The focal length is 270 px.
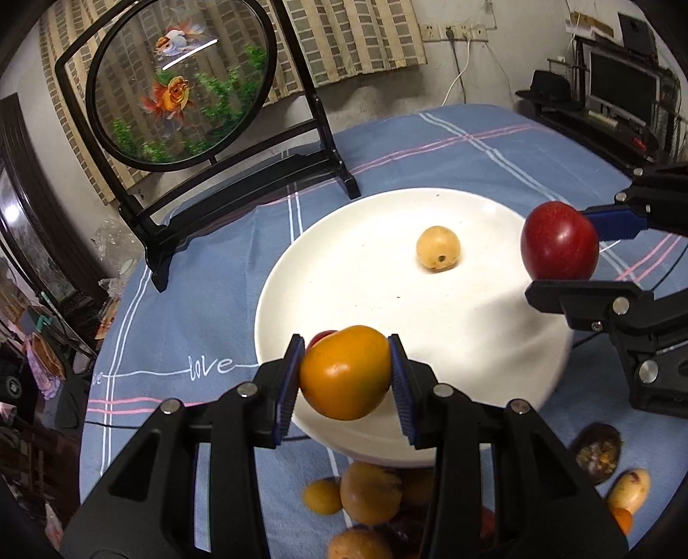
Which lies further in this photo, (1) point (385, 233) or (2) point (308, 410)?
(1) point (385, 233)

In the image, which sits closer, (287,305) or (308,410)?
(308,410)

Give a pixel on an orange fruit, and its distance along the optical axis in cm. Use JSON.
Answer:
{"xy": [344, 372], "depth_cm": 9.1}

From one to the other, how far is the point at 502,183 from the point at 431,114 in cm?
29.2

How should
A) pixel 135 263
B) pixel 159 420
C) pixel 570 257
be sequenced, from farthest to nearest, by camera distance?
pixel 135 263 > pixel 570 257 > pixel 159 420

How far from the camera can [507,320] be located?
0.173 meters

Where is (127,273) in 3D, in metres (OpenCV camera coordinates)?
(-0.971, 0.005, 0.897)

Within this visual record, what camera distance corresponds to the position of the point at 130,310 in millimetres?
321

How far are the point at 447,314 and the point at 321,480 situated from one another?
153mm

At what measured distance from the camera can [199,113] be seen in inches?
10.94

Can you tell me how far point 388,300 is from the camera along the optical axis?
0.721 feet

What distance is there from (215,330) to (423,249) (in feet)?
0.723

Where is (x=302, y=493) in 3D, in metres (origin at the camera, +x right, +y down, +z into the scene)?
(-0.028, 0.152, 0.133)

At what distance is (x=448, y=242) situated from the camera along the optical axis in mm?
204

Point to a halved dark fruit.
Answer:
(598, 452)

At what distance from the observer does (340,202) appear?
0.359m

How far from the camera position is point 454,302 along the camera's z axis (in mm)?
200

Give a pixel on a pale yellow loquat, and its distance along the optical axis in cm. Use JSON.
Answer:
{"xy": [437, 248], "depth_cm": 20.5}

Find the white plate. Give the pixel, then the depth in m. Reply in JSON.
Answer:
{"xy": [353, 253], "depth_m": 0.262}

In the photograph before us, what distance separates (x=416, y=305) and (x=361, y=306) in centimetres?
4.6

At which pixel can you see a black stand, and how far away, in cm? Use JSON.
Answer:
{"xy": [241, 189], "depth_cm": 37.6}

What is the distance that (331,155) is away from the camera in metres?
0.365

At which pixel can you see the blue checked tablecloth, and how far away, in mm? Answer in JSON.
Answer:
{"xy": [194, 301], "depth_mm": 297}
